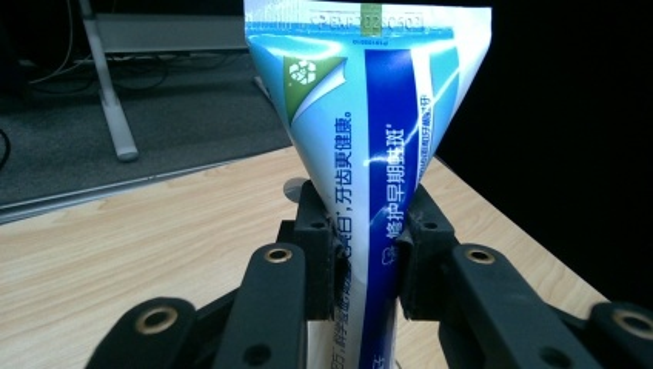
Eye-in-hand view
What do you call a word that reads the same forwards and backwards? It is called a palindrome.
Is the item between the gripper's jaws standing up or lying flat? It is being held upright.
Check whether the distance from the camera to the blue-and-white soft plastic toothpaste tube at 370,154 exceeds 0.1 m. no
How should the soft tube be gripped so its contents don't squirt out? Gently, without squeezing hard
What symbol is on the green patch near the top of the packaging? A white recycling-style arrow symbol
